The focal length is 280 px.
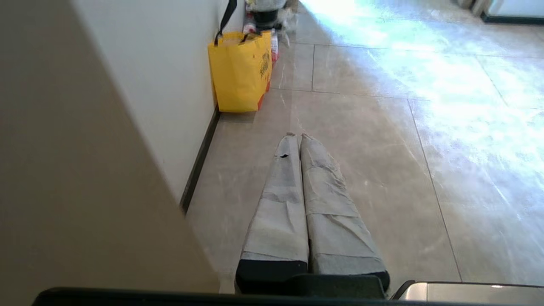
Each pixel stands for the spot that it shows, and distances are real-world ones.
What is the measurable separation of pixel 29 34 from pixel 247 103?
0.88 meters

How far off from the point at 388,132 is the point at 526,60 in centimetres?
98.8

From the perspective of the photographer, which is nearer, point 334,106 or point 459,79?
point 334,106

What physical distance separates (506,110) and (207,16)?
1.25 meters

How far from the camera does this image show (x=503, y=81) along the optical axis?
1271 millimetres

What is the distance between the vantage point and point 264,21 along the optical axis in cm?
142.5

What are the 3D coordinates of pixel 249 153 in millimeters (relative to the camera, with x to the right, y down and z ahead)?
(-76, -14, 989)

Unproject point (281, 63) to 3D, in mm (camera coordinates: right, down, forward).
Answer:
(53, -469, 1370)

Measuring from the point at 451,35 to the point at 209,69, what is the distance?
4.688 feet

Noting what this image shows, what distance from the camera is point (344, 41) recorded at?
1.51 metres

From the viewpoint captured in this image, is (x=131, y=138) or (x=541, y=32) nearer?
(x=131, y=138)

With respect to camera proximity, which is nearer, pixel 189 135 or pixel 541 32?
pixel 189 135

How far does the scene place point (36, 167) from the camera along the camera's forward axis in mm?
159

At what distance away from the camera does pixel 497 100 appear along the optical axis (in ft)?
3.88

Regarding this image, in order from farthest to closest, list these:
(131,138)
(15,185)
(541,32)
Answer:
(541,32) → (131,138) → (15,185)

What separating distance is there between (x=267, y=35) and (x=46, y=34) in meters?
1.04

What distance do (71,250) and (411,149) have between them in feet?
3.41

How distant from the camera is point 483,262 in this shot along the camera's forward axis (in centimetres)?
73.8

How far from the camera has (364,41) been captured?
1.50 m

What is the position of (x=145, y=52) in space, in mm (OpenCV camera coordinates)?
(-260, -219, 571)

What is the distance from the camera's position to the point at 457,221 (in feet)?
2.67

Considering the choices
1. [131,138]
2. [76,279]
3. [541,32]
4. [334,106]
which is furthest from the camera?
[541,32]

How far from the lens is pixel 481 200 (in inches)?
33.92
